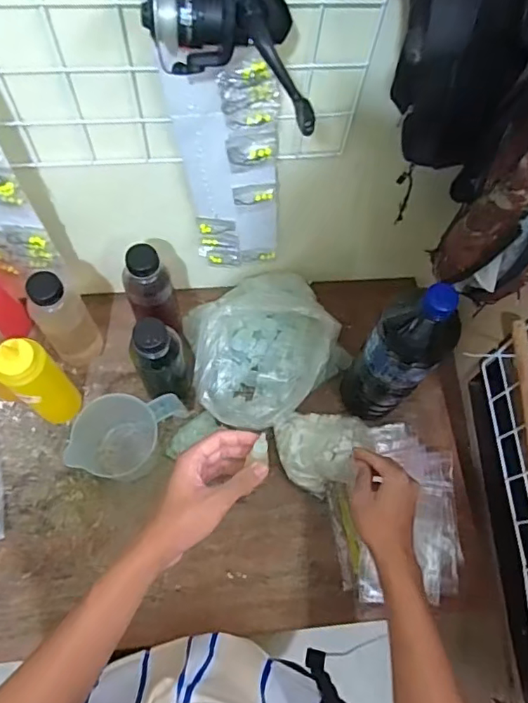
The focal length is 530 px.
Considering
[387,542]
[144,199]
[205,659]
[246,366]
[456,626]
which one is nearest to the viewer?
[205,659]

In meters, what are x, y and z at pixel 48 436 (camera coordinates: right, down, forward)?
(-0.299, 0.117, 0.736)

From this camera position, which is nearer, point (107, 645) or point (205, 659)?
point (107, 645)

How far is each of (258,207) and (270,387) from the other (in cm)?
25.7

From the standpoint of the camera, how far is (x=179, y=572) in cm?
67.7

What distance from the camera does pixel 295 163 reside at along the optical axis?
1.989 ft

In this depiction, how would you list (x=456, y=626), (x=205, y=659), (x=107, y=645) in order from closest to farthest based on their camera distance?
(x=107, y=645) → (x=205, y=659) → (x=456, y=626)

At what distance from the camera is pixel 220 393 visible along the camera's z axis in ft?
2.419

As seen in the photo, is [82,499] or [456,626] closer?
[82,499]

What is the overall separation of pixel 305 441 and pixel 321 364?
107mm

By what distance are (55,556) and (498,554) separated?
24.68 inches

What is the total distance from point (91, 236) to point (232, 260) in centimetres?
18.7

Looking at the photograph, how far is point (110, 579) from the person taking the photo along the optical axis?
0.450m

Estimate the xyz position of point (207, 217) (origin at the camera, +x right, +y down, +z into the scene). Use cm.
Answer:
(-6.9, -16.5, 65.0)

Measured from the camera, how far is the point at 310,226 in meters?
0.716

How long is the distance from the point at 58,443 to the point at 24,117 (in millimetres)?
423

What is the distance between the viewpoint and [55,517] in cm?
69.8

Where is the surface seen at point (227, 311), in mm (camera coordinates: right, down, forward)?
(-49, -54, 726)

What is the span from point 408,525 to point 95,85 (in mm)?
537

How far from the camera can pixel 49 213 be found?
2.117 ft

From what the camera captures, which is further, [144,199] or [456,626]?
[456,626]

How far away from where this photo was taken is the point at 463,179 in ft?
1.590

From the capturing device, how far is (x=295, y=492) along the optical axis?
0.728 m
